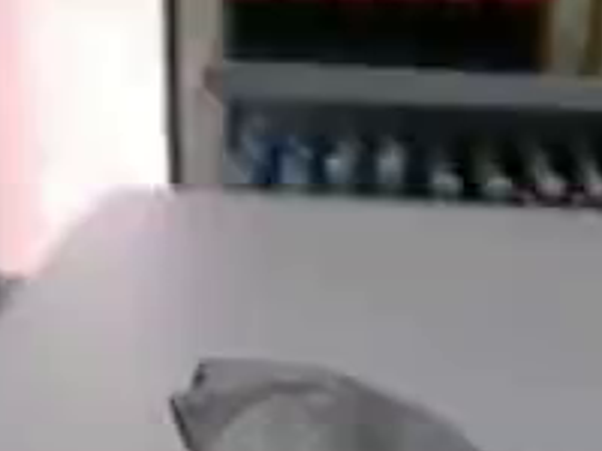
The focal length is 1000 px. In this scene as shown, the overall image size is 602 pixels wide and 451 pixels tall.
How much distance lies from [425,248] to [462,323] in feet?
0.31

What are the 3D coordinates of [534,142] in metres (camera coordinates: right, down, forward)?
(0.360, -0.125, 1.567)

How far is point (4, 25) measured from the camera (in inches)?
81.36

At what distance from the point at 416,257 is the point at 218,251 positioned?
0.359 ft

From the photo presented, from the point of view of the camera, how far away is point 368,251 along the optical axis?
0.55 m

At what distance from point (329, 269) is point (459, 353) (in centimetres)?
10.9

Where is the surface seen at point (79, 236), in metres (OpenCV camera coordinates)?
(-0.127, 0.007, 0.570)

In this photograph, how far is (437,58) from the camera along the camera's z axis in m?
1.36

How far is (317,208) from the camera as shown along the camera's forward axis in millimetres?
618

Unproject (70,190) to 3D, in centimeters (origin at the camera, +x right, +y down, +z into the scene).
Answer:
(-50.2, -7.2, 216.8)

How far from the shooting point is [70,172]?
2155mm

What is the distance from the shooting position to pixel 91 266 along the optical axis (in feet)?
1.73

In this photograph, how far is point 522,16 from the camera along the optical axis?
1357mm

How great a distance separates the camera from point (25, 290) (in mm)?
496

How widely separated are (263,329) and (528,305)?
134 millimetres

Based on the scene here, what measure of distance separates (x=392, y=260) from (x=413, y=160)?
0.97 m

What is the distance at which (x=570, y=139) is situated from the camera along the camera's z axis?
5.126 ft

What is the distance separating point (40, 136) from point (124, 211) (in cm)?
160.2
